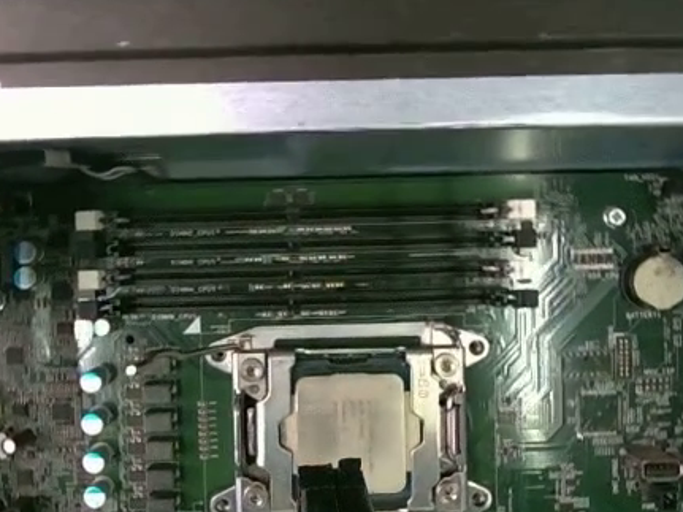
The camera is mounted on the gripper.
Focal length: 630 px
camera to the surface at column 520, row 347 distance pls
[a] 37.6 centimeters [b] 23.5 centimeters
b
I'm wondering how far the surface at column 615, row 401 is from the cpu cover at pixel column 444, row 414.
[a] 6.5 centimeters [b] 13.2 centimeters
a
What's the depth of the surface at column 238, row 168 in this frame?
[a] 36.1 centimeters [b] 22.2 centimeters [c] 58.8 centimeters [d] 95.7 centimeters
b
